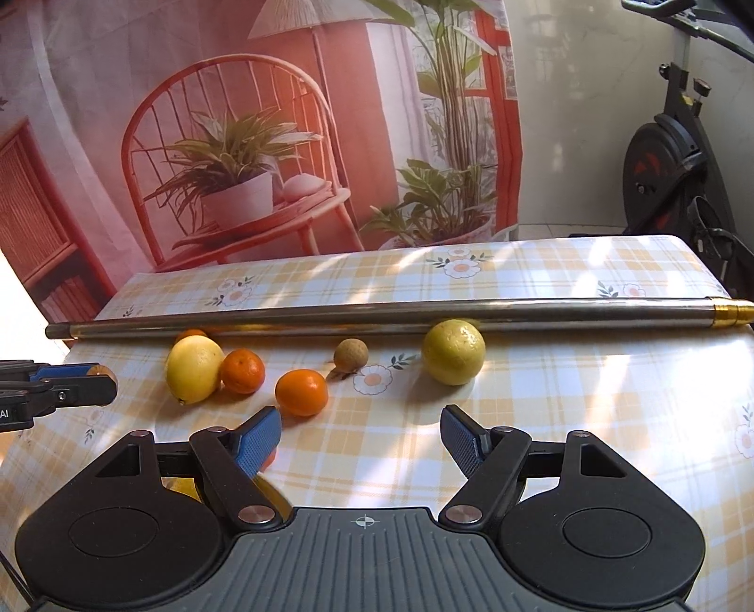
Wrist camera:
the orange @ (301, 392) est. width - 4.0 cm.
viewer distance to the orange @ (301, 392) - 24.8 cm.
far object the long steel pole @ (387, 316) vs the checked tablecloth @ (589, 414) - The long steel pole.
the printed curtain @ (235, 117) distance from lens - 51.2 cm.
